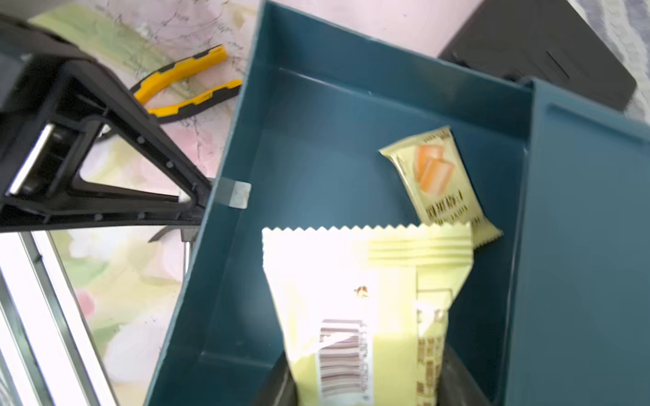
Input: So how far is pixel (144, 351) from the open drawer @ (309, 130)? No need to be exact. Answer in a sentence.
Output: It's about 0.27 meters.
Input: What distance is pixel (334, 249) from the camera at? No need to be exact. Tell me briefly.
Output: 0.07 meters from the camera.
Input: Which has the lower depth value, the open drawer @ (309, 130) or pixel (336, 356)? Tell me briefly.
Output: Pixel (336, 356), it seems.
